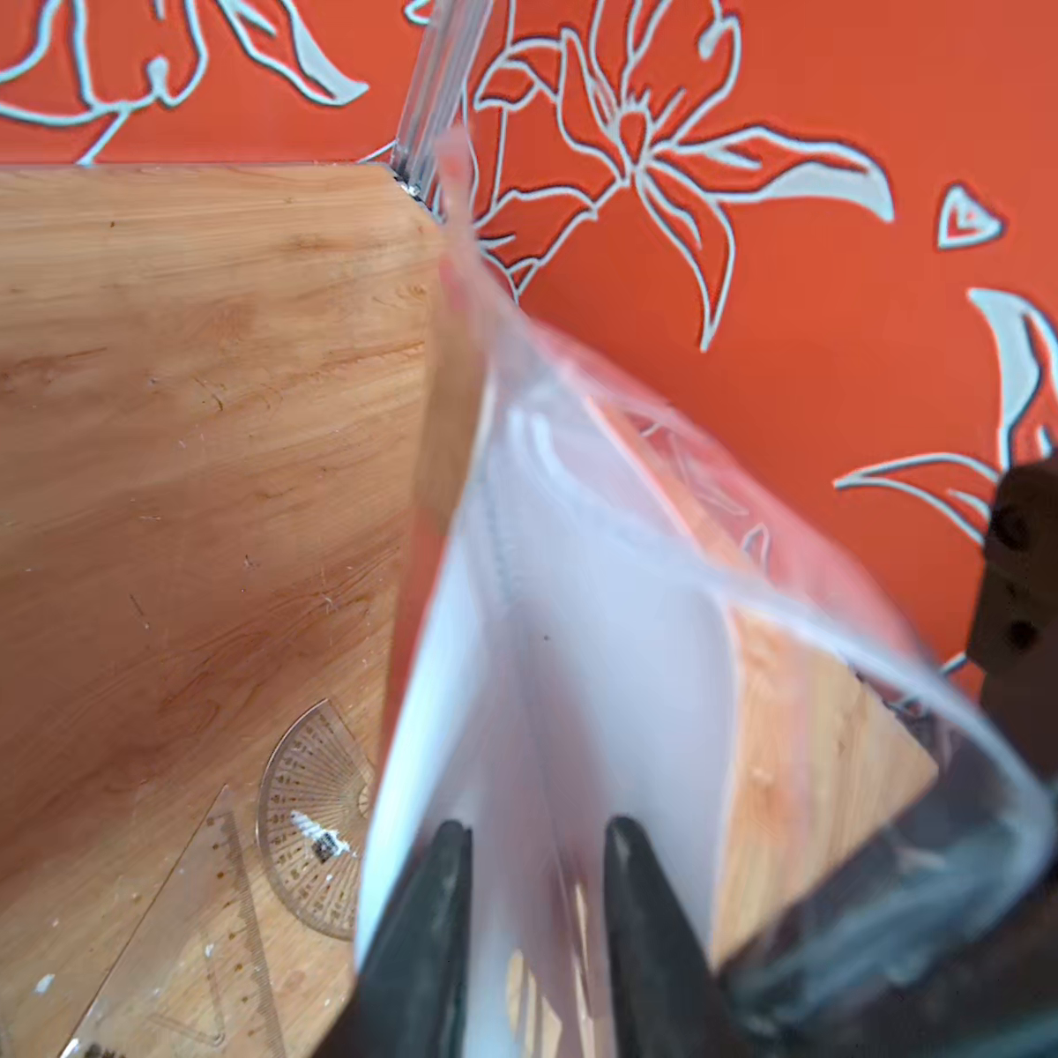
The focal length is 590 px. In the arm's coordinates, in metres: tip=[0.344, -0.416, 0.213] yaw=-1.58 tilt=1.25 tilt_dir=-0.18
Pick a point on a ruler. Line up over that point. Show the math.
Ruler: at (184, 1001)
Spot straight below the gripper: (305, 987)
Offset right in the image: about -0.040 m
Offset up in the image: about -0.005 m
Image right, in the arm's axes = (cos(yaw), sin(yaw)) = (cos(-1.58), sin(-1.58)) = (-0.009, -1.000)
Image up, in the arm's axes = (-sin(yaw), cos(yaw)) = (1.000, -0.009)
Move = offset right * image right + offset up * image up = -0.040 * (-0.009, -1.000) + (-0.005) * (1.000, -0.009) = (-0.005, 0.040) m
Goal = tip + move = (0.344, -0.416) + (-0.005, 0.040) = (0.339, -0.376) m
Length of the move = sqrt((-0.005)^2 + 0.040^2) = 0.040 m
Lined up already (within 0.02 m)? 0.040 >= 0.02, so no
